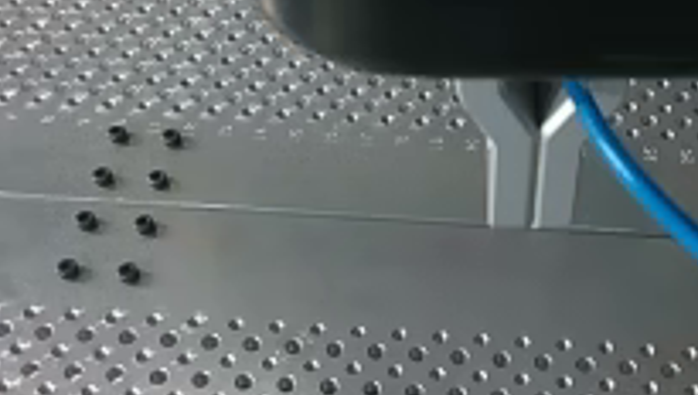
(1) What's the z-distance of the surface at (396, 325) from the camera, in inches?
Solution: 19.9 in
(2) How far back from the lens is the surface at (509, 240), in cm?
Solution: 53.1 cm
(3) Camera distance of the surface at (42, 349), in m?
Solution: 0.513 m
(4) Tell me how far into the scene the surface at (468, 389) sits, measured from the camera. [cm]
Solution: 48.3 cm
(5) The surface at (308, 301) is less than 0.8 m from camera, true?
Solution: Yep
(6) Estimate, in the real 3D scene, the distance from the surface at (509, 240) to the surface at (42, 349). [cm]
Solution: 23.3 cm
